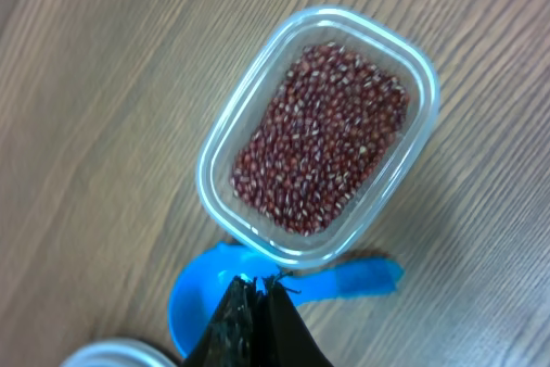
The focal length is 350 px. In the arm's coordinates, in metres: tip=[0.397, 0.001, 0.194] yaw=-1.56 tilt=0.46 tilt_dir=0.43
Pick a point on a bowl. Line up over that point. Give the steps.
Bowl: pixel (323, 24)
Where the gripper would land: (310, 216)
Gap right in the picture ≈ 0.010 m
Gap up in the picture ≈ 0.127 m
Picture right, in the arm's axes = (cos(yaw), sin(yaw)) = (cos(-1.56), sin(-1.56)) = (0.011, -1.000)
Picture up, in the arm's axes = (-sin(yaw), cos(yaw)) = (1.000, 0.011)
Move = gap right × picture right + gap up × picture up = 0.010 × (0.011, -1.000) + 0.127 × (1.000, 0.011) = (0.127, -0.009) m
Goal = tip + move = (0.397, 0.001) + (0.127, -0.009) = (0.524, -0.008) m
Distance to move = √(0.127² + (-0.009)²) = 0.127 m
Lined up already (within 0.02 m)? 0.127 ≥ 0.02, so no
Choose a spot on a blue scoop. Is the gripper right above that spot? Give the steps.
Blue scoop: pixel (365, 278)
Where the gripper would land: (310, 216)
Gap right in the picture ≈ 0.041 m
Gap up in the picture ≈ -0.052 m
Picture right, in the arm's axes = (cos(yaw), sin(yaw)) = (cos(-1.56), sin(-1.56)) = (0.011, -1.000)
Picture up, in the arm's axes = (-sin(yaw), cos(yaw)) = (1.000, 0.011)
Move = gap right × picture right + gap up × picture up = 0.041 × (0.011, -1.000) + (-0.052) × (1.000, 0.011) = (-0.052, -0.042) m
Goal = tip + move = (0.397, 0.001) + (-0.052, -0.042) = (0.345, -0.041) m
Distance to move = √((-0.052)² + (-0.042)²) = 0.067 m
Lined up (within 0.02 m)? 0.067 ≥ 0.02, so no
